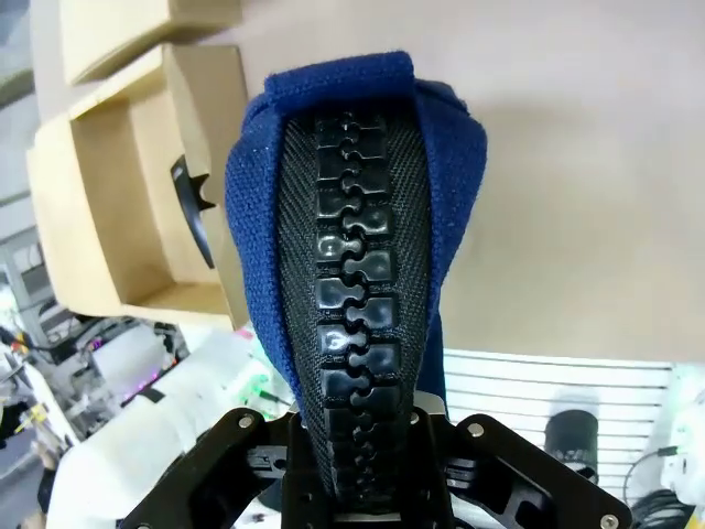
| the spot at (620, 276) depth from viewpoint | 10.0 in |
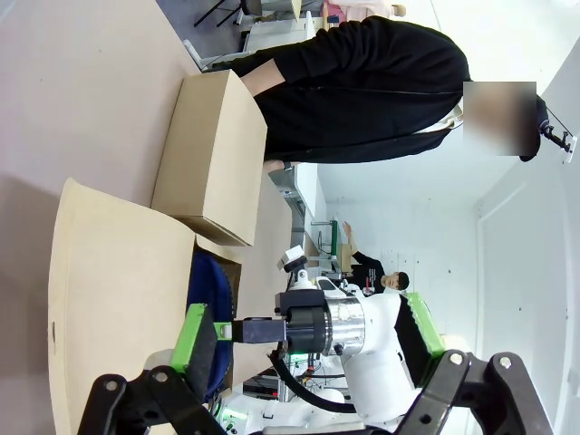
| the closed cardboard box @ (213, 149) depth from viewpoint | 16.7 in |
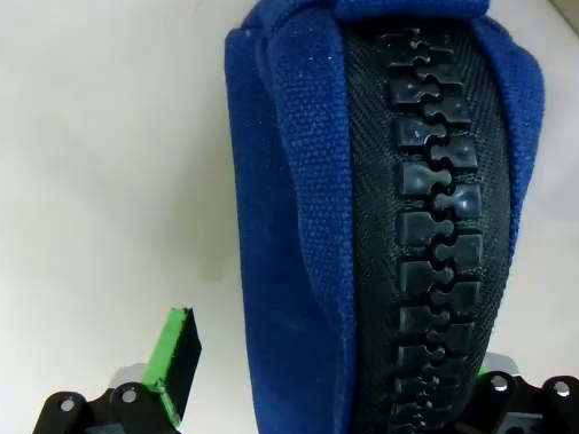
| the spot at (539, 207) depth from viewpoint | 6.3 in |
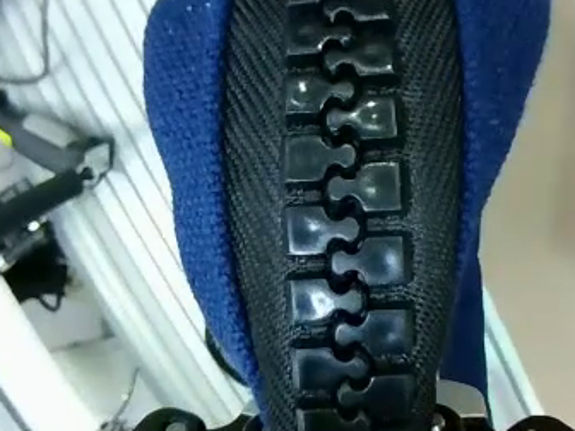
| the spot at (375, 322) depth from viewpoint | 2.7 in |
